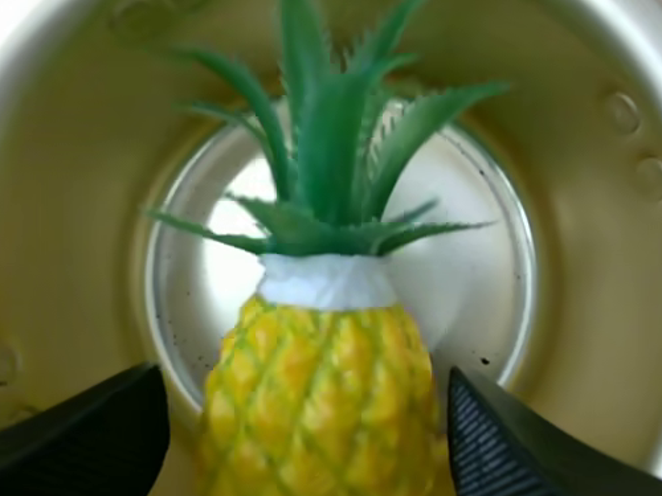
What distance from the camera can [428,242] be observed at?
0.158 meters

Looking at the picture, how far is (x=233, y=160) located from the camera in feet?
0.527

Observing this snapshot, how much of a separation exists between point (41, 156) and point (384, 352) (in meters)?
0.087

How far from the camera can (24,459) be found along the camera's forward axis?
0.074m

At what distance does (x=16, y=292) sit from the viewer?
0.117 m

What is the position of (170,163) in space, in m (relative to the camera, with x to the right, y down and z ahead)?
(-0.048, -0.025, 0.156)

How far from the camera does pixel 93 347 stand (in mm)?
140

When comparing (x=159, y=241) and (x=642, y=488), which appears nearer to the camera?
(x=642, y=488)

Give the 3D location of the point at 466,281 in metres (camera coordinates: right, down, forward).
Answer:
(0.042, 0.010, 0.155)

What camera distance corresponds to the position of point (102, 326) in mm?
144

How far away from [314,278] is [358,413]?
0.028m

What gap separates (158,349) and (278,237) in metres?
0.074

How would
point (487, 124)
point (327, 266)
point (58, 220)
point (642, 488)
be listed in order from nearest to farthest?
point (642, 488), point (327, 266), point (58, 220), point (487, 124)

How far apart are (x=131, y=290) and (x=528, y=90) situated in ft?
0.403

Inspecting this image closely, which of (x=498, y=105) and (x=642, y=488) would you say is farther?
(x=498, y=105)

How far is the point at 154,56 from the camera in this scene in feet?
0.408

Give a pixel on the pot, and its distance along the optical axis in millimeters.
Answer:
(45, 192), 122 millimeters

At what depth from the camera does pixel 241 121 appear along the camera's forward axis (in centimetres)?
15.0

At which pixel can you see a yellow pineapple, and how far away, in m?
(321, 414), 0.101 m
